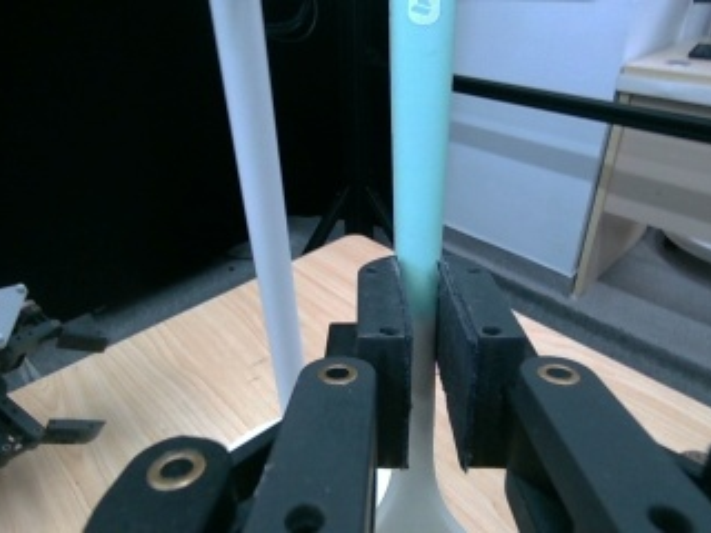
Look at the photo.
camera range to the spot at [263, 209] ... 0.23 metres
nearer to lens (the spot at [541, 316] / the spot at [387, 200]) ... the spot at [541, 316]
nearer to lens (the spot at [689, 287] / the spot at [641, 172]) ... the spot at [641, 172]
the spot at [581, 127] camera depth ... 1.34 metres
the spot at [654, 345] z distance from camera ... 1.36 metres
